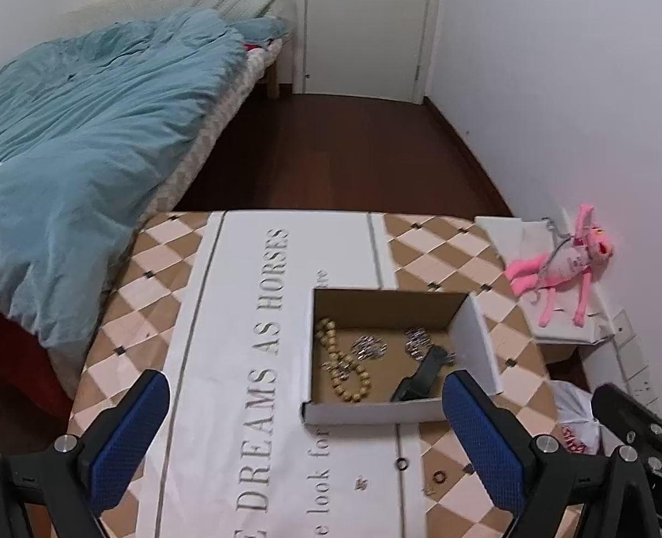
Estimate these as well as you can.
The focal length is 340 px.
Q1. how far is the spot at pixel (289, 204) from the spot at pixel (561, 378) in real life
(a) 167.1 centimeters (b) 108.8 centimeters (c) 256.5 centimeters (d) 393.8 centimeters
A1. b

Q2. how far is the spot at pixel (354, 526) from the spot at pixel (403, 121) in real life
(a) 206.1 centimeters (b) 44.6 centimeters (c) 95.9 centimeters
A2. a

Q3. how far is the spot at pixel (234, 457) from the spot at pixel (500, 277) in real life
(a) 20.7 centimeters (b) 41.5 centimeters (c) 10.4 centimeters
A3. b

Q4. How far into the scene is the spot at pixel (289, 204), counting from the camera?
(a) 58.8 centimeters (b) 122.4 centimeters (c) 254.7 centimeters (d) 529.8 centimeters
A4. b

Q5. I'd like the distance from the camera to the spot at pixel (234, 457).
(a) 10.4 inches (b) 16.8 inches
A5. a

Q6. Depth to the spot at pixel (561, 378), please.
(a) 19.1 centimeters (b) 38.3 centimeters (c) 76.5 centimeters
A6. c

